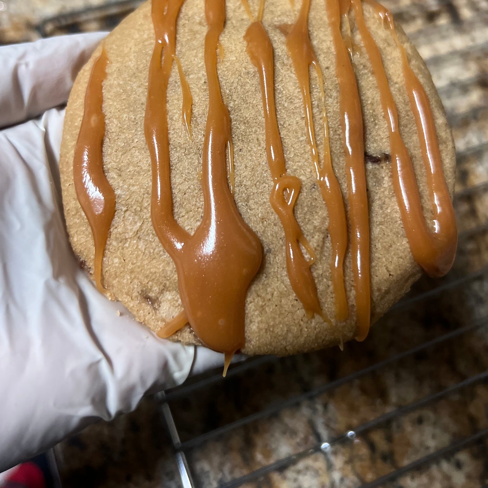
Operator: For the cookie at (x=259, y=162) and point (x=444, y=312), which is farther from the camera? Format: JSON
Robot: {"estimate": "point (x=444, y=312)"}
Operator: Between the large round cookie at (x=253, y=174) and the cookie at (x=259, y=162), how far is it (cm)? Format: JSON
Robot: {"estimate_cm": 0.4}
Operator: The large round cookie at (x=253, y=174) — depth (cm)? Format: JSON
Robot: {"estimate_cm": 17.4}
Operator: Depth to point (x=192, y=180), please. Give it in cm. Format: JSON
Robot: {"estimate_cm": 17.4}
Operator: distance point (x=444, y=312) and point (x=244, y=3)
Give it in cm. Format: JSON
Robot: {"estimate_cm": 12.0}
